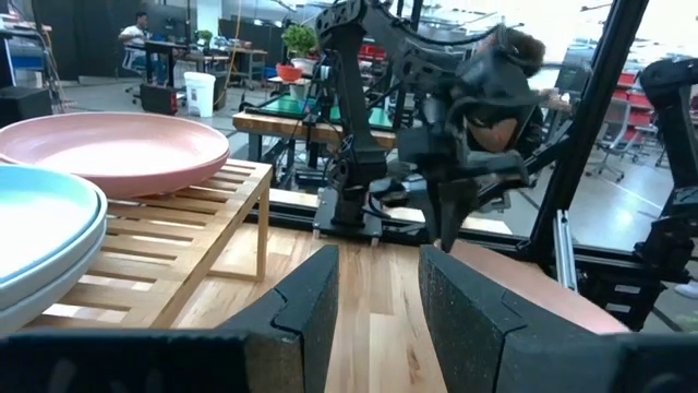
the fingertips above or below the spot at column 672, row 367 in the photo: above
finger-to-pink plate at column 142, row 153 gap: 34.9 cm
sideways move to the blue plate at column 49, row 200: 20.9 cm left
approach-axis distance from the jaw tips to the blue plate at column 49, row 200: 11.8 cm
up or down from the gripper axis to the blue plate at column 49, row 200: down
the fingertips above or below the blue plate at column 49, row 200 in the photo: below
